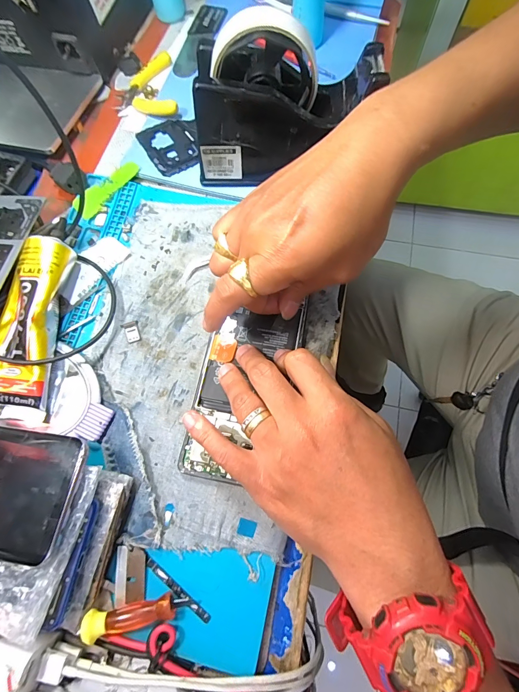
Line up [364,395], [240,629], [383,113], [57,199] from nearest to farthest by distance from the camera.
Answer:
[383,113]
[240,629]
[57,199]
[364,395]

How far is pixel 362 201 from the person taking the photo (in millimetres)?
187

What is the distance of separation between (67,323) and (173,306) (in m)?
0.09

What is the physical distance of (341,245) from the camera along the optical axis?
0.19m

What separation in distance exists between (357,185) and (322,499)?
17.5cm

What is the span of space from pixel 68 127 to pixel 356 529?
1.478 ft

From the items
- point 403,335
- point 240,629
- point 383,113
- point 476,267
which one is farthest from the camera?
point 476,267

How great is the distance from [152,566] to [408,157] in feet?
0.99

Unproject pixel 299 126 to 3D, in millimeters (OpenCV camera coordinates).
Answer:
(33, -178, 271)

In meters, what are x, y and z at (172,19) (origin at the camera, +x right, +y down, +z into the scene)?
(-0.107, -0.401, 0.410)

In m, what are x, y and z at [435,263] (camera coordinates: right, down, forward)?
(0.661, -0.311, 1.248)

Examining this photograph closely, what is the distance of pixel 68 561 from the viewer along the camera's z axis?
20.2 centimetres

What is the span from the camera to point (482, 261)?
1.23m

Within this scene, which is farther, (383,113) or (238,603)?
(238,603)

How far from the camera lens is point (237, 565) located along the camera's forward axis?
22.3cm

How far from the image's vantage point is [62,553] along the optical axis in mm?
199

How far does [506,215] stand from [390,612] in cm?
146.9

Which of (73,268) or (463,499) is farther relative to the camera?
(463,499)

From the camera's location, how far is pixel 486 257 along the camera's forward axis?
1220 millimetres

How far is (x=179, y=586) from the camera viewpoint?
0.22 m

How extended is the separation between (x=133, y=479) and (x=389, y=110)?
28.5 cm

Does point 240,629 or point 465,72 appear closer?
point 465,72

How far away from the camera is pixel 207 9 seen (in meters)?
0.40
